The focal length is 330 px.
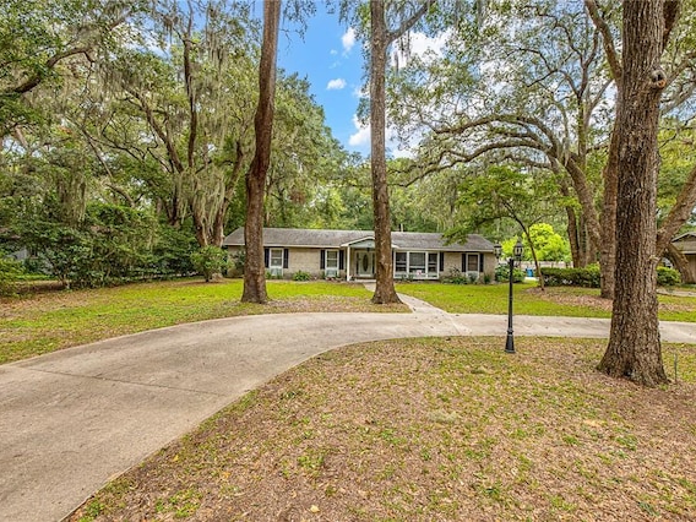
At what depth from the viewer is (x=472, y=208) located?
1573 centimetres

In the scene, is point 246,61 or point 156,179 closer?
point 246,61

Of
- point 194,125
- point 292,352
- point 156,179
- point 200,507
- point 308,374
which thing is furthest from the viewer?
point 156,179

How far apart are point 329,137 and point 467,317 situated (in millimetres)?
16293

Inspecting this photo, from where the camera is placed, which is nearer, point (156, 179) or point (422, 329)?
point (422, 329)

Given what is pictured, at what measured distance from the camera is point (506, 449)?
2.63 metres

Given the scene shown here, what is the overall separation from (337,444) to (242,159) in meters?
17.5

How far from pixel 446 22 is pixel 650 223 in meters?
9.80

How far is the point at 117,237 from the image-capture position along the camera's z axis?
45.6 ft

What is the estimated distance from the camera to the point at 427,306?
10356 mm

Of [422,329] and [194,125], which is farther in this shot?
[194,125]

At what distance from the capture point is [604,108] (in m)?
12.6

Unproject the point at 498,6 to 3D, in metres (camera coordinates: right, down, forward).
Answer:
(5.04, -8.51, 10.86)

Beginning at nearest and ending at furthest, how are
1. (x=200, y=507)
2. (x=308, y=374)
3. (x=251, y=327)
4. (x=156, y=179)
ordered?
(x=200, y=507) → (x=308, y=374) → (x=251, y=327) → (x=156, y=179)

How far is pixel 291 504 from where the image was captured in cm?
211

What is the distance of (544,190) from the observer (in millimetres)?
12881

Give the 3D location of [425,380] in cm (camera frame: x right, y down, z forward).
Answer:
(96, 147, 404)

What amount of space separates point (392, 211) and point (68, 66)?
24368mm

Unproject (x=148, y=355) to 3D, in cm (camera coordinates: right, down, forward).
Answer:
(-298, 143, 517)

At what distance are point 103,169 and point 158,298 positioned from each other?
29.8 feet

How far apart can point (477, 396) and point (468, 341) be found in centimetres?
261

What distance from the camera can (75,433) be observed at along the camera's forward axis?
120 inches

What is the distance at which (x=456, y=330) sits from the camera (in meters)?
7.06
